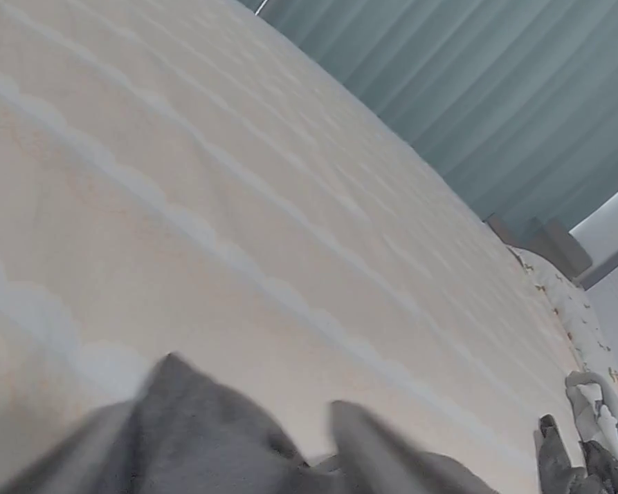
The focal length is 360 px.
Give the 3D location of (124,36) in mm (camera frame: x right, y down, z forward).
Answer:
(-137, -165, 226)

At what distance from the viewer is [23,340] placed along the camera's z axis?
0.246 feet

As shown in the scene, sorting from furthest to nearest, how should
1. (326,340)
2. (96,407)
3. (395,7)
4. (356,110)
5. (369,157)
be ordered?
(395,7) → (356,110) → (369,157) → (326,340) → (96,407)

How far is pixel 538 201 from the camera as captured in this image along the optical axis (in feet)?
5.382

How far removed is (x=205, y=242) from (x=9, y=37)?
16.0 cm

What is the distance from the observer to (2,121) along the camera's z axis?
0.341 feet

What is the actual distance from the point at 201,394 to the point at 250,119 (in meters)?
0.248

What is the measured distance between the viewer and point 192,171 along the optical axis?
0.588 ft

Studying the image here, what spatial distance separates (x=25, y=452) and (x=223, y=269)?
0.103 m

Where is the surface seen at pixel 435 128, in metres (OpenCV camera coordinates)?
(0.522, -0.468, 1.405)

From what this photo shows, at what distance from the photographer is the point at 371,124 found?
778 mm

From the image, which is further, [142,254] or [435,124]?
[435,124]

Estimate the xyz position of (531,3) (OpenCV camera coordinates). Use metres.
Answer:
(0.889, -0.887, 1.112)

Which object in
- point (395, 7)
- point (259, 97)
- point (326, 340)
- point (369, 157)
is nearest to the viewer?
point (326, 340)

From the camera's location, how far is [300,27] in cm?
118.5

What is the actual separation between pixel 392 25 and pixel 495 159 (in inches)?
28.24

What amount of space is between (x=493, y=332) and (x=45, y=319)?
452 mm

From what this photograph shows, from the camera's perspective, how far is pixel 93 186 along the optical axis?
4.85 inches

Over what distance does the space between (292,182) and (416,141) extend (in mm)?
1317

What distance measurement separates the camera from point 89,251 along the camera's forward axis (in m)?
0.107

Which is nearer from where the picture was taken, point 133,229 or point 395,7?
point 133,229

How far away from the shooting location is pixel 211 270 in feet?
0.478

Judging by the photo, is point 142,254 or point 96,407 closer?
point 96,407
